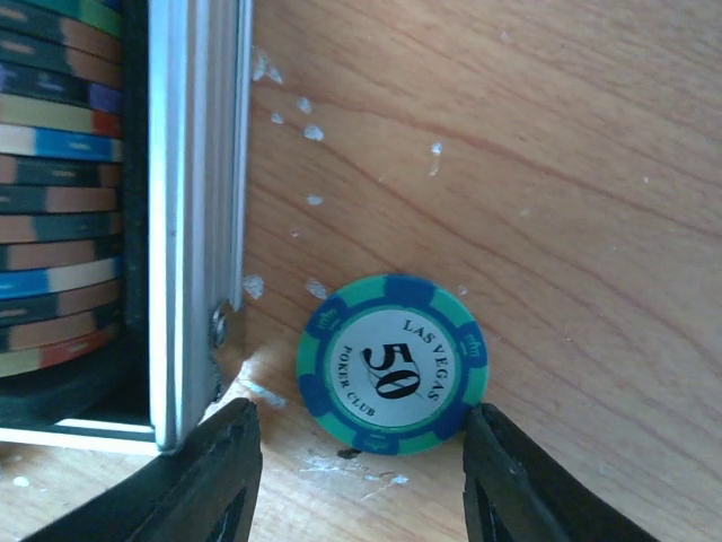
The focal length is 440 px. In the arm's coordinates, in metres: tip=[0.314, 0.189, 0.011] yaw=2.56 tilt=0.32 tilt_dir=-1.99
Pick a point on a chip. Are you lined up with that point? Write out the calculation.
Chip: at (392, 366)
Going straight down, the gripper lands at: (367, 419)
Error right in the image: about 0.006 m
Error up in the image: about 0.013 m
Image right, in the arm's axes = (cos(yaw), sin(yaw)) = (cos(2.56), sin(2.56)) = (-0.836, 0.549)
Image up, in the arm's axes = (-sin(yaw), cos(yaw)) = (-0.549, -0.836)
Move = error right * image right + error up * image up = 0.006 * (-0.836, 0.549) + 0.013 * (-0.549, -0.836) = (-0.012, -0.008) m
Target = tip + move = (0.314, 0.189) + (-0.012, -0.008) = (0.302, 0.181) m
Distance to move = sqrt((-0.012)^2 + (-0.008)^2) = 0.014 m
Lined up (within 0.02 m)? 0.014 < 0.02, so yes
